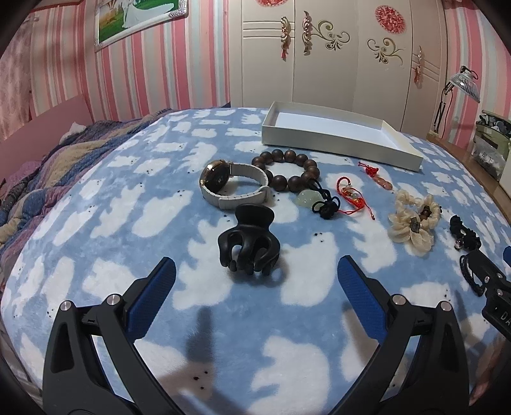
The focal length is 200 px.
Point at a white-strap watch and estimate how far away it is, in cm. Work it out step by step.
Position in the image: (215, 175)
Opposite edges: (199, 180), (269, 192)
Apparent size = √((269 - 199)² + (192 - 180)²) = 71 px
Physical size ≈ 7.8 cm
Distance = focal length · physical size / apparent size = 200 · 7.8 / 71 = 22.0 cm
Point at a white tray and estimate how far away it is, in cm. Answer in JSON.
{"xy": [375, 139], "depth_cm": 40.9}
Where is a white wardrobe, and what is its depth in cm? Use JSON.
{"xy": [350, 55], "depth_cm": 84.1}
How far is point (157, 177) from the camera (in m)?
0.259
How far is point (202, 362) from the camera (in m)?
0.096
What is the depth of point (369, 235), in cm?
18.3
